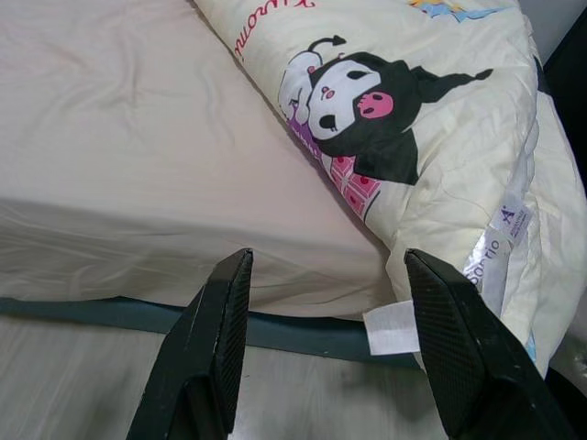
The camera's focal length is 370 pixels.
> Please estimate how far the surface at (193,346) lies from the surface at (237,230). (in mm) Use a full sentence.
The distance of the surface at (193,346) from the surface at (237,230) is about 347 millimeters.
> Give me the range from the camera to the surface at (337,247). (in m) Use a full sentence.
Relative to the camera, the surface at (337,247) sits at a depth of 0.415 meters.
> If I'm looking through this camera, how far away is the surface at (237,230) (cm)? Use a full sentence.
The camera is separated from the surface at (237,230) by 41.6 centimeters.
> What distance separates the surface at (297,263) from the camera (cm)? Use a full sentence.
In this image, the depth of the surface at (297,263) is roughly 42.7 centimeters.
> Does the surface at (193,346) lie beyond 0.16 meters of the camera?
No
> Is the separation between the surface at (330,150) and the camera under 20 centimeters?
No
